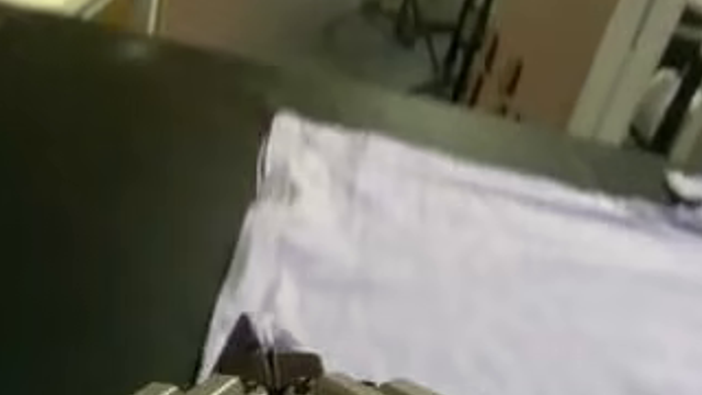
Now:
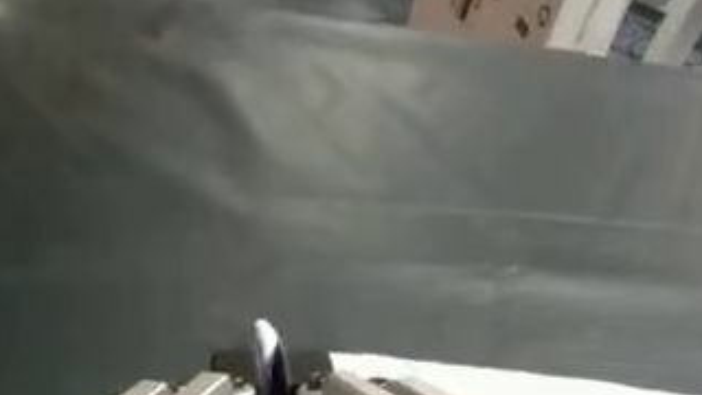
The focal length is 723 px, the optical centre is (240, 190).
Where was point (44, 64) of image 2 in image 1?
[166, 80]
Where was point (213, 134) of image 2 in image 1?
[256, 121]
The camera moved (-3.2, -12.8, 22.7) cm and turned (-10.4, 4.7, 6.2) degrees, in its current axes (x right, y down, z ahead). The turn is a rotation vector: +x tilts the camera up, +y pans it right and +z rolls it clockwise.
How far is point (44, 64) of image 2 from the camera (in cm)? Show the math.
Match in image 1: (166, 80)
Lens distortion: small
Corrected for the turn = (166, 80) rotated by (10.4, -4.7, -6.2) degrees = (81, -49)
Parallax in y = -49 - 64 = -113 px
Pixels from centre = -49 - 190 = -239 px
Depth = (focal length * move down - pixels from centre * move ahead) / parallax = (723 * (-12.8) - (-239) * 22.7) / (-113) = (-9254.4 - (-5425.3)) / (-113) = -3829.1 / (-113) = 33.9 cm
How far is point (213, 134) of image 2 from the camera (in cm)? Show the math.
Match in image 1: (256, 121)
Lens distortion: small
Corrected for the turn = (256, 121) rotated by (10.4, -4.7, -6.2) degrees = (181, -13)
Parallax in y = -13 - 134 = -147 px
Pixels from centre = -13 - 190 = -203 px
Depth = (focal length * move down - pixels from centre * move ahead) / parallax = (723 * (-12.8) - (-203) * 22.7) / (-147) = (-9254.4 - (-4608.1)) / (-147) = -4646.3 / (-147) = 31.6 cm
